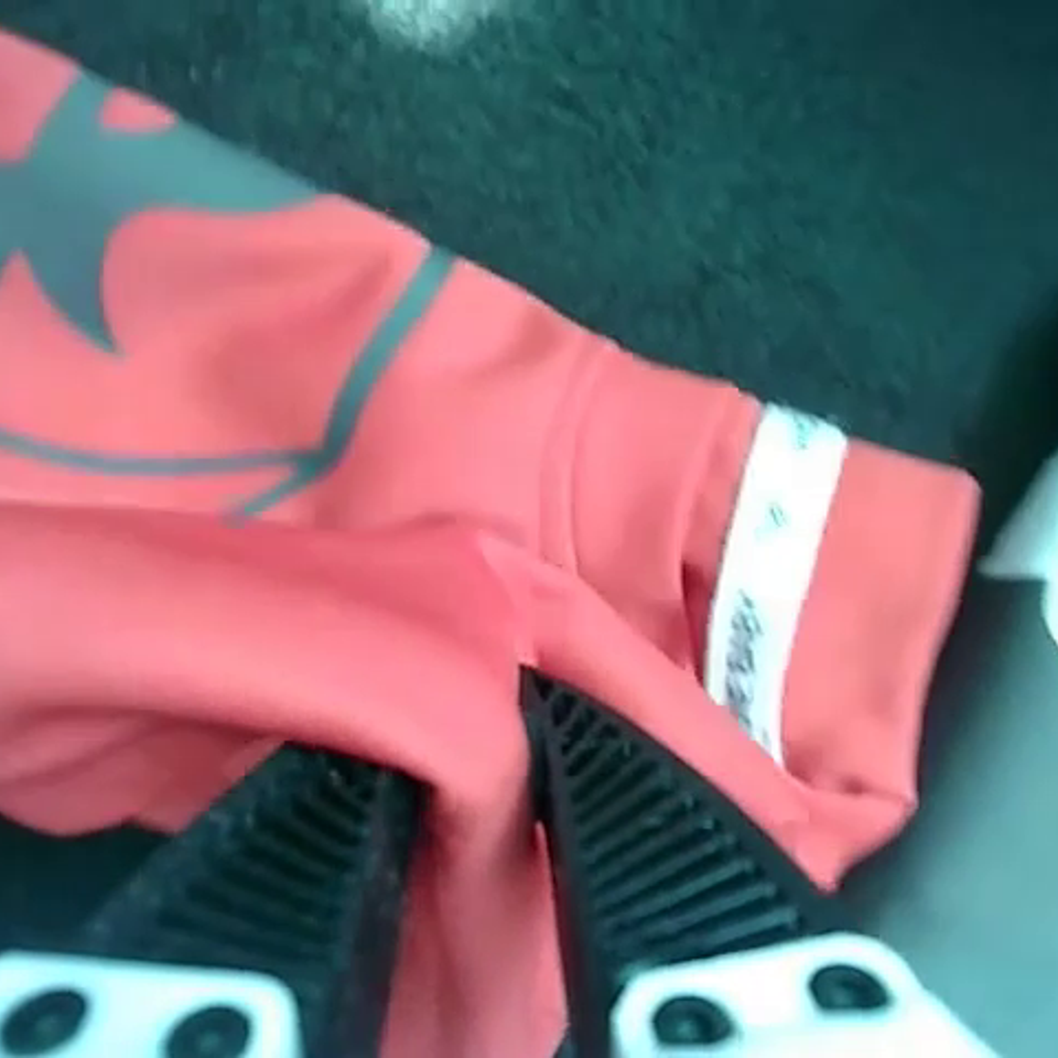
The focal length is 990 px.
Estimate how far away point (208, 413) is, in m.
0.14
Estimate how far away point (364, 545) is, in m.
0.13
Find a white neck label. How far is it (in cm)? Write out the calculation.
Location: (772, 565)
Edge pixels: (719, 573), (807, 591)
Size in pixels = √((807 − 719)² + (591 − 573)²) = 90 px
Real size ≈ 1.3 cm
Depth = focal length × real size ÷ size in pixels = 990 × 1.3 ÷ 90 = 14.3 cm
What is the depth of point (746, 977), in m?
0.08
